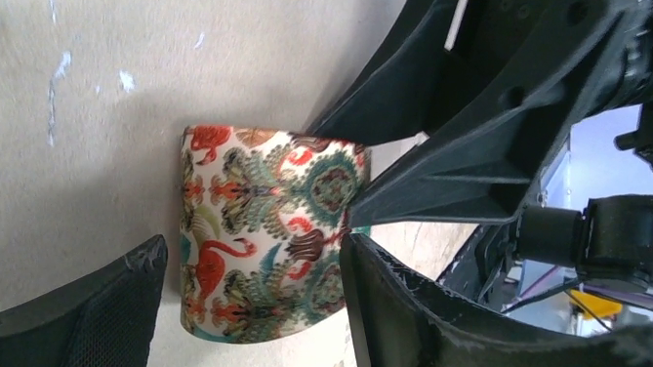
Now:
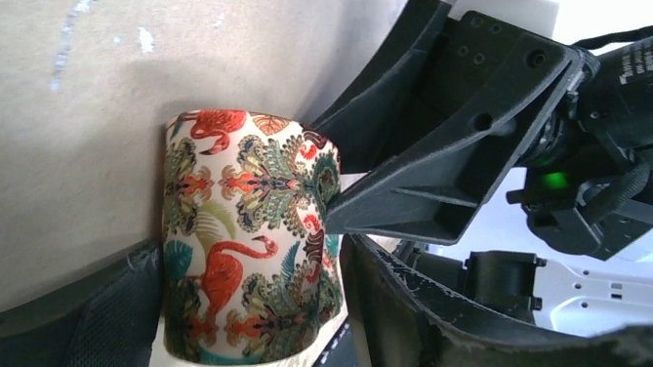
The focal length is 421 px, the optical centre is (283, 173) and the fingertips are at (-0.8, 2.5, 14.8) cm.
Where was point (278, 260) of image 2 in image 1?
[257, 259]
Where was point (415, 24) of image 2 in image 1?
out of view
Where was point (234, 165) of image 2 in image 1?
[220, 175]
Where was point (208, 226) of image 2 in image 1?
[200, 226]
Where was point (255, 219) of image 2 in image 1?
[236, 223]
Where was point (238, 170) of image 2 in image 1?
[223, 179]
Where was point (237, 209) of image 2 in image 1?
[222, 213]
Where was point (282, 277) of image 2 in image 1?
[260, 274]
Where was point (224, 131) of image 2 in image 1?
[212, 145]
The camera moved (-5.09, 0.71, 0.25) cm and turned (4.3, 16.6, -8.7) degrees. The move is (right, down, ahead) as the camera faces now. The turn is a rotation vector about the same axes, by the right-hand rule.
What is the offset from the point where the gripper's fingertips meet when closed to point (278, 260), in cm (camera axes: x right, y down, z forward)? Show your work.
Same point in image 1: (257, 259)
Lens distortion: small
Without the rotation = (257, 259) rotated by (-4.3, -16.6, 8.7) degrees = (110, 284)
Disparity in x = 110 − 278 = -168 px
Pixels from centre = 110 − 283 = -173 px
Depth = (focal length × move right − pixels from centre × move ahead) / disparity = (421 × (-5.09) − (-173) × 0.25) / (-168) = (-2142.89 − (-43.25)) / (-168) = -2099.64 / (-168) = 12.5 cm
Right of the camera = (x − centre x) × depth / focal length = (278 − 283) × 12.5 / 421 = -0.1 cm
Down from the camera = (y − centre y) × depth / focal length = (260 − 173) × 12.5 / 421 = 2.6 cm
Offset = (right, down, depth) − fingertips = (-0.1, 2.6, 12.5) − (-0.8, 2.5, 14.8) = (0.7, 0.1, -2.3) cm
Between the fingers? maybe
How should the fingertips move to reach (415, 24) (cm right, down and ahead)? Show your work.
Same point in image 1: out of view, so can't triangulate
Estimated depth ≈ 21.1 cm
Right of the camera = (x − centre x) × depth / focal length = (415 − 283) × 21.1 / 421 = 6.6 cm
Down from the camera = (y − centre y) × depth / focal length = (24 − 173) × 21.1 / 421 = -7.5 cm
Offset = (right, down, depth) − fingertips = (6.6, -7.5, 21.1) − (-0.8, 2.5, 14.8) = (7.4, -10.0, 6.3) cm
Between the fingers? no
